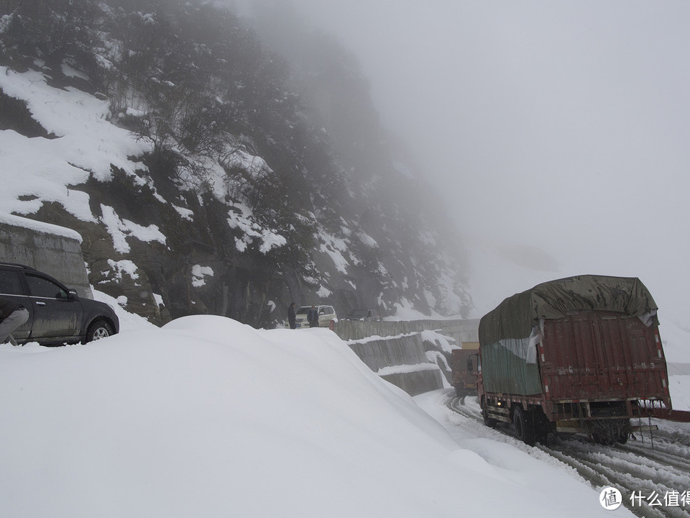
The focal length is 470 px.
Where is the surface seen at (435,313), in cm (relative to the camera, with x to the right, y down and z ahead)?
(1252, 750, 6458)

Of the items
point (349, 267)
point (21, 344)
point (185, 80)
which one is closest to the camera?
point (21, 344)

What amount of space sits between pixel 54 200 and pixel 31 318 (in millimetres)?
10048

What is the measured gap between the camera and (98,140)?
21498mm

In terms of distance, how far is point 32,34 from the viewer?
26.2 m

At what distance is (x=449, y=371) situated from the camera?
36968 millimetres

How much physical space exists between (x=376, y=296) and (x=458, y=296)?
29464 millimetres

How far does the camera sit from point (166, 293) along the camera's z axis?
2113 centimetres

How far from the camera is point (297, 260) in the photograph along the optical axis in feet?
99.3

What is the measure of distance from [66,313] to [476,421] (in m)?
13.4

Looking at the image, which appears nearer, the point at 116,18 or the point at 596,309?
the point at 596,309

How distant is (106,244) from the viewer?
697 inches

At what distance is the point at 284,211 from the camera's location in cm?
3110

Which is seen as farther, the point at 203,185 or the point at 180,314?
the point at 203,185

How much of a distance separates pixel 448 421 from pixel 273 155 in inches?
1228

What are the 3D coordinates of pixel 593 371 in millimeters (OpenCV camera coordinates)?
(5354, 2429, 10184)

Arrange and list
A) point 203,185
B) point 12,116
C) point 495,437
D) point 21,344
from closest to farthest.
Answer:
point 21,344 < point 495,437 < point 12,116 < point 203,185

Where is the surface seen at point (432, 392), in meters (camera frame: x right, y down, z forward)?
(5.47, 8.38, 29.38)

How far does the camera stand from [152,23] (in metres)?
35.0

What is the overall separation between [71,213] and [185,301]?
7030mm

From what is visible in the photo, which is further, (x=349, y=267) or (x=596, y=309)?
(x=349, y=267)

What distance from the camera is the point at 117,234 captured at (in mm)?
18803

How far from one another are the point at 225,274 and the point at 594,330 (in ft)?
65.5
